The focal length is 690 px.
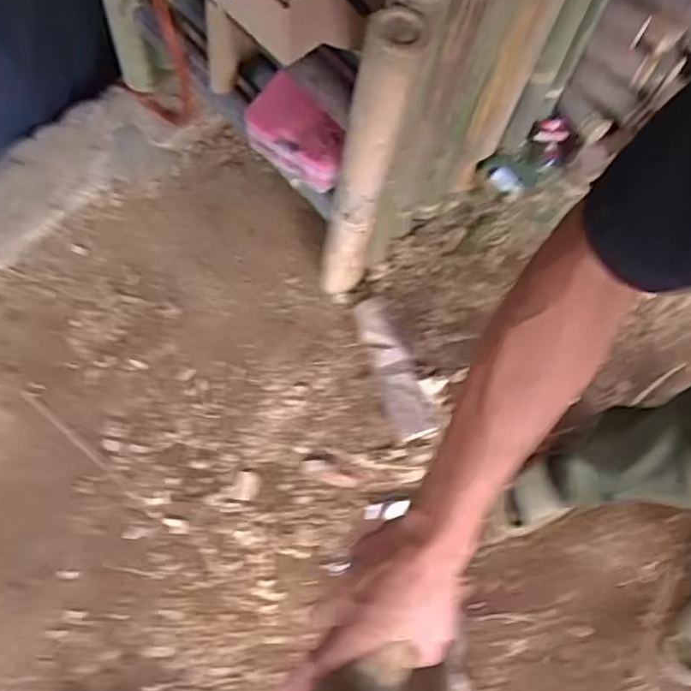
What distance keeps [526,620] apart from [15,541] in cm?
92.3

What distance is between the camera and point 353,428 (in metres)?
1.271

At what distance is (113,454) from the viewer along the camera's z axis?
1.314 metres

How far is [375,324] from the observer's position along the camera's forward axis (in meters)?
1.268

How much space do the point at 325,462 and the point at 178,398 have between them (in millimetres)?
310

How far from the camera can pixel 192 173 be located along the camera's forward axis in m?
1.461

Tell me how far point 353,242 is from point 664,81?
75.0cm

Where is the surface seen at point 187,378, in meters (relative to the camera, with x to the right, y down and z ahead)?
(-0.297, 0.064, 1.331)

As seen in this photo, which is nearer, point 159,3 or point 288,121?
point 288,121

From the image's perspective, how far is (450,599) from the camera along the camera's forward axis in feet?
1.540

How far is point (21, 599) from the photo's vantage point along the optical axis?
1.246m

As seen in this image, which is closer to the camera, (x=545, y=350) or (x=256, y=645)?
(x=545, y=350)

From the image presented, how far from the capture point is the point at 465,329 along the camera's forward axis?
1.304m

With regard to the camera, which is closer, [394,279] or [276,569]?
[276,569]

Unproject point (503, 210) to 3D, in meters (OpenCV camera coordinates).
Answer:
(0.321, -0.270, 1.366)

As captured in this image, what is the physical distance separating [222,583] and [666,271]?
1069 mm

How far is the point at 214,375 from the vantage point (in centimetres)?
132.8

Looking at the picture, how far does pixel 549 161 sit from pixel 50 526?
1.189 metres

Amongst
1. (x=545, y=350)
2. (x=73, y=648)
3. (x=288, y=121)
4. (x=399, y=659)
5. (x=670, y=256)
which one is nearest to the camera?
(x=670, y=256)

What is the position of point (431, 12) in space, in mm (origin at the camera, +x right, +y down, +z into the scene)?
(105, -399, 831)

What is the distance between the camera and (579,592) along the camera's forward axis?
1.154 metres

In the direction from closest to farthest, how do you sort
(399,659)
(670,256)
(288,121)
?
(670,256), (399,659), (288,121)

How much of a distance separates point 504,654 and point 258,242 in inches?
35.22
